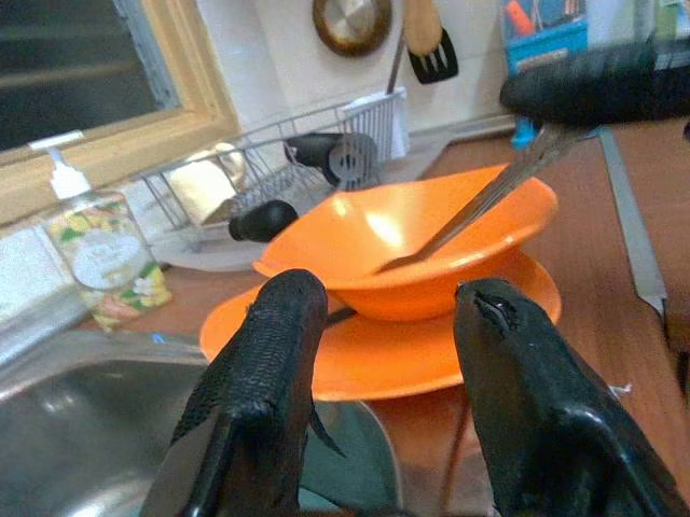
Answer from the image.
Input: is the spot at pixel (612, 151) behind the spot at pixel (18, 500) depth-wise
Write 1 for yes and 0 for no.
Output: 1
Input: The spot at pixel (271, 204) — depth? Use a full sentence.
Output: The distance from the camera to the spot at pixel (271, 204) is 451 mm.
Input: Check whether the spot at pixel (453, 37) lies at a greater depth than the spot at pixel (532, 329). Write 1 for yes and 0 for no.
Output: 1
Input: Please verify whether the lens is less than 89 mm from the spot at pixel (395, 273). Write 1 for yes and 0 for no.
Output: 0
